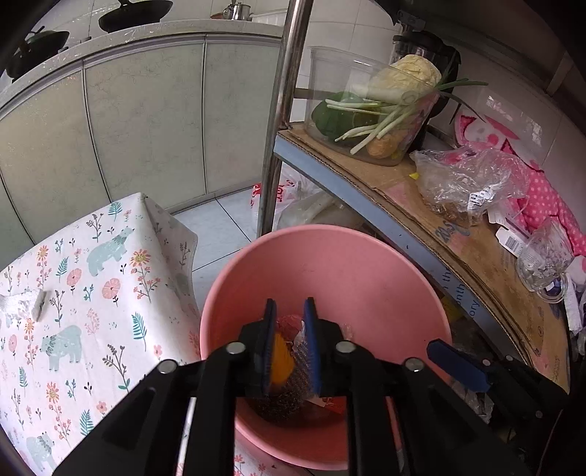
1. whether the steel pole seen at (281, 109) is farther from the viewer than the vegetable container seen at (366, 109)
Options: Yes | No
Yes
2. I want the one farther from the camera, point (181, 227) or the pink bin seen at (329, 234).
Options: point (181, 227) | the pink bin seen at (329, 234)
point (181, 227)
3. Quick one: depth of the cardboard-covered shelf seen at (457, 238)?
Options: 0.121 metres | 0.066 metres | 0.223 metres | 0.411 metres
0.223 metres
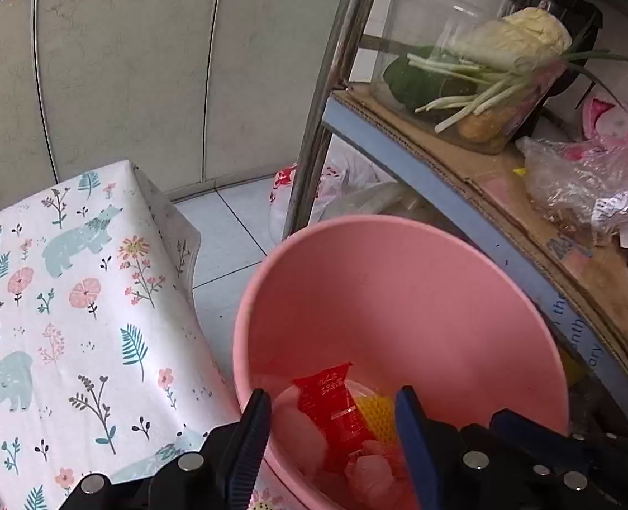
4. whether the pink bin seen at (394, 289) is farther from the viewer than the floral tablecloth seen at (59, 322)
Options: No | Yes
Yes
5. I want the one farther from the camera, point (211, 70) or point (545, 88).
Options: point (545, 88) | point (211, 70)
point (211, 70)
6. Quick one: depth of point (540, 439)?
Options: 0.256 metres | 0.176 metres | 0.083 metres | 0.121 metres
0.121 metres
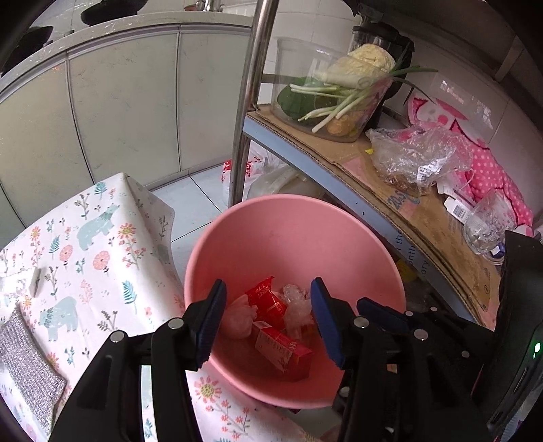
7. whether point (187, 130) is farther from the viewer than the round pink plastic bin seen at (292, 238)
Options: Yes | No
Yes
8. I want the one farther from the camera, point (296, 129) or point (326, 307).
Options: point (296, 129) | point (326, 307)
point (296, 129)
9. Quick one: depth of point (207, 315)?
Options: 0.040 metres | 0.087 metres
0.087 metres
